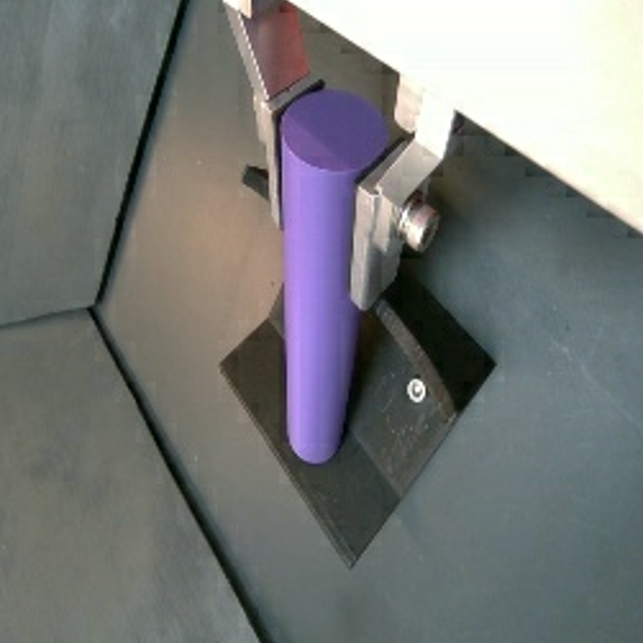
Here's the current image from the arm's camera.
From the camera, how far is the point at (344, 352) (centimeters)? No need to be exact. Approximately 17cm.
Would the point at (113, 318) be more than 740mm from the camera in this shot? No.
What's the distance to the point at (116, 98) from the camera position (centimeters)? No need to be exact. Approximately 31cm.
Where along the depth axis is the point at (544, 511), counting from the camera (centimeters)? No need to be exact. Approximately 19cm.
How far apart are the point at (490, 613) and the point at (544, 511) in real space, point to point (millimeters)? Approximately 53mm.
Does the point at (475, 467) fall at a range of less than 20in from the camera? Yes.
